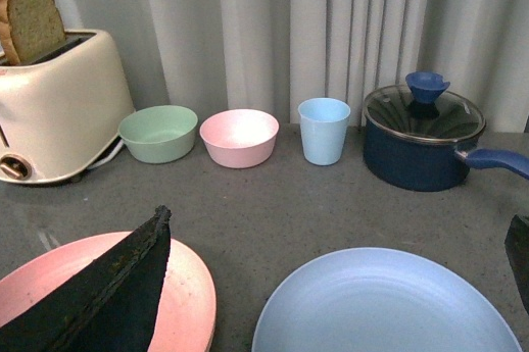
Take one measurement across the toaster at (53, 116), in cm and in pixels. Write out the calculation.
True size ≈ 15.9 cm
Opposite edges: (35, 60), (74, 178)
Size in pixels = √((74 - 35)² + (178 - 60)²) = 124 px
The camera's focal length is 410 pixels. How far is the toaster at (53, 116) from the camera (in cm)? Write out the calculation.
Distance = focal length · true size / size in pixels = 410 · 15.9 / 124 = 52.6 cm
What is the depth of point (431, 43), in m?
0.664
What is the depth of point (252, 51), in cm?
64.4
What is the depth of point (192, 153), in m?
0.624
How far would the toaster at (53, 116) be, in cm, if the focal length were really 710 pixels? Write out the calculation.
Distance = focal length · true size / size in pixels = 710 · 15.9 / 124 = 91.0 cm
